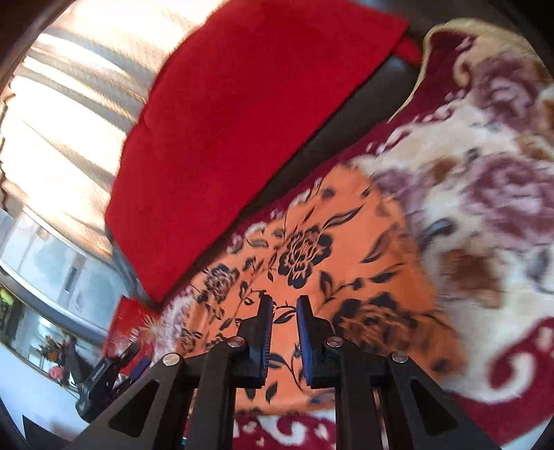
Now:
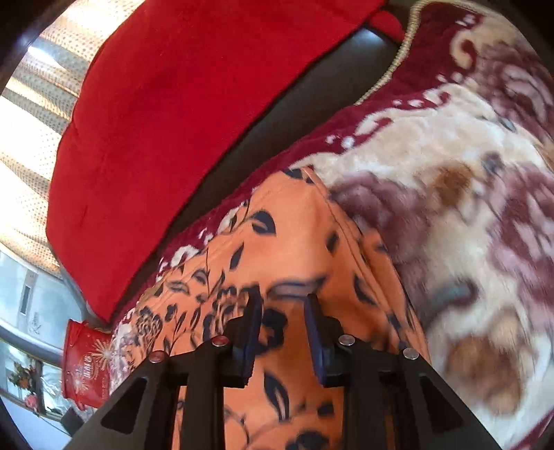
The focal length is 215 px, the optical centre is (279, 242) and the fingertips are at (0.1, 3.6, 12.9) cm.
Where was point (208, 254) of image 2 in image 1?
[287, 218]
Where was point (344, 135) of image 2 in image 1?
[378, 144]
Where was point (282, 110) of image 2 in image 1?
[331, 127]
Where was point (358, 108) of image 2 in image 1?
[389, 123]
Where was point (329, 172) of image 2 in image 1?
[369, 168]
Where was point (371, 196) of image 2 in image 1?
[393, 180]
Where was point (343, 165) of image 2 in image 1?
[377, 164]
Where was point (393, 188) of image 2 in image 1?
[406, 175]
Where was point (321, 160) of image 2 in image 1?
[363, 161]
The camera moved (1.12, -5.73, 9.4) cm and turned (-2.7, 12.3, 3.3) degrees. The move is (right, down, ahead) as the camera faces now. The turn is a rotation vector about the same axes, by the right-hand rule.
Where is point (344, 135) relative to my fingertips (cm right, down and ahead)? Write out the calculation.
In image 1: (378, 144)
Lens distortion: too large to triangulate
Depth ≈ 20.5 cm
Right of the camera ≈ 7.0 cm
Down from the camera ≈ -11.7 cm
From the fingertips = (right, down, depth) - fingertips = (7.0, -11.7, 20.5) - (0.1, 3.6, 12.9) = (6.9, -15.3, 7.6) cm
Between the fingers? no
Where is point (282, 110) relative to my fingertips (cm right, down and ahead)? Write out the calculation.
In image 1: (331, 127)
Lens distortion: too large to triangulate
Depth ≈ 24.8 cm
Right of the camera ≈ 0.4 cm
Down from the camera ≈ -17.8 cm
From the fingertips = (right, down, depth) - fingertips = (0.4, -17.8, 24.8) - (0.1, 3.6, 12.9) = (0.3, -21.4, 11.9) cm
Between the fingers? no
